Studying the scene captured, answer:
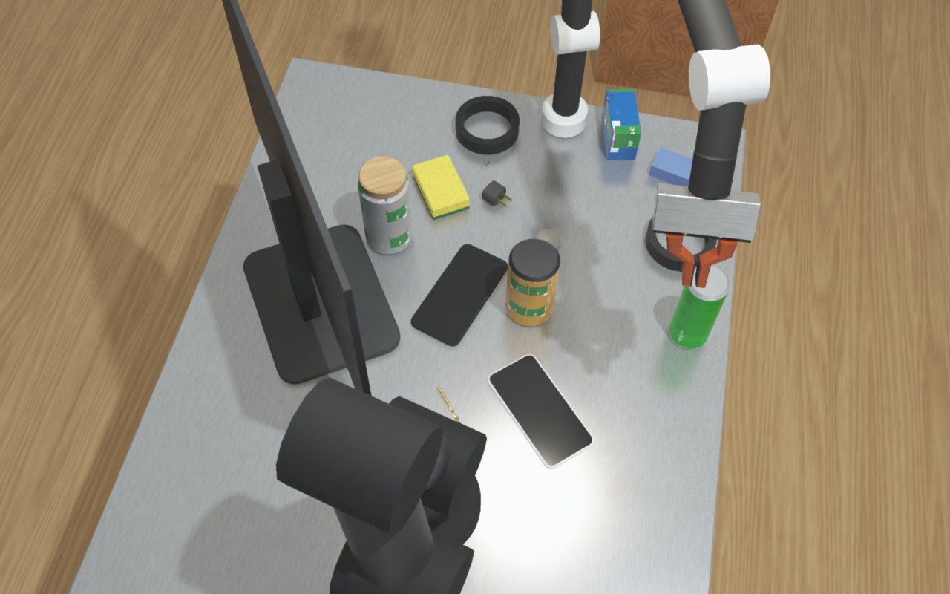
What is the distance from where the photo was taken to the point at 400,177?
4.185 feet

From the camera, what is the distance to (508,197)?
1.422 metres

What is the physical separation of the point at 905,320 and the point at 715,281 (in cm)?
143.6

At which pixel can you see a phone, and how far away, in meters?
(459, 295), 1.342 meters

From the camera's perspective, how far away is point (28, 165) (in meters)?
2.646

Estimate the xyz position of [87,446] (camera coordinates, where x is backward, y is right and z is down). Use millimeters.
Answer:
(-2226, -883, 341)

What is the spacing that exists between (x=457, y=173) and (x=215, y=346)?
437mm

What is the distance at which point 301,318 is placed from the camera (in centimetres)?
131.9

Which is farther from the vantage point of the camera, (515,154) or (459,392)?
(515,154)

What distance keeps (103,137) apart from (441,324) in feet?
5.776

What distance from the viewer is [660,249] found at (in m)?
1.365

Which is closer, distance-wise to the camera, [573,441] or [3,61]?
[573,441]

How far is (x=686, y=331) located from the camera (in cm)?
127.2

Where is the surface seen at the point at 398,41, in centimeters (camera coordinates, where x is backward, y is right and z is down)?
(-289.9, -22.6, -75.8)

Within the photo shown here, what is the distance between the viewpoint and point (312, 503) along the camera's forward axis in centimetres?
119.6

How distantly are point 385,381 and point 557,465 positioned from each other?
25.0cm

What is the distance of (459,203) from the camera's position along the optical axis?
140.8cm

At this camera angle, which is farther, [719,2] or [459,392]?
[459,392]
